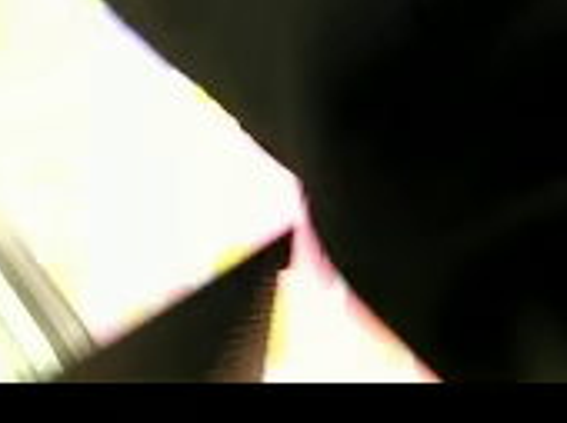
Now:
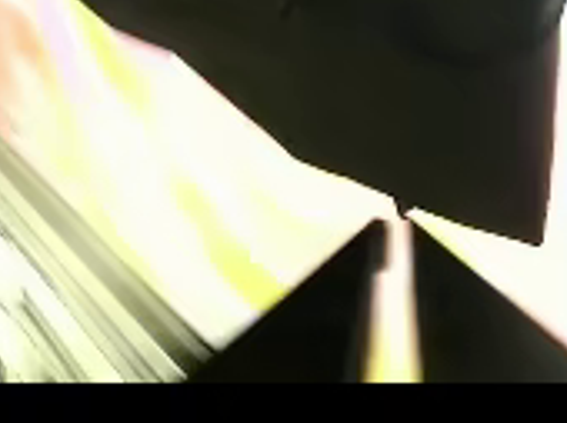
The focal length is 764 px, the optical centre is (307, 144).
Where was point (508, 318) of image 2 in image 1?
on the gripper
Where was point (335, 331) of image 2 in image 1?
on the gripper
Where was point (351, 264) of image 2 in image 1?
on the gripper
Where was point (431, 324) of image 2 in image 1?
on the gripper
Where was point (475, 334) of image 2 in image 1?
on the gripper
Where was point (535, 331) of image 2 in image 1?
on the gripper
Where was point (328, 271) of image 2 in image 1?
on the gripper
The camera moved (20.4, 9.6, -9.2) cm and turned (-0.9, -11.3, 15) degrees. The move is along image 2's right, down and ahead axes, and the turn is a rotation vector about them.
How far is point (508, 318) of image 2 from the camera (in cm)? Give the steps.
Same point in image 1: it moves with the camera, so can't triangulate
Estimated depth: about 11.6 cm
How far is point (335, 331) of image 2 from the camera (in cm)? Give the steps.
Same point in image 1: it moves with the camera, so can't triangulate
Estimated depth: about 11.1 cm
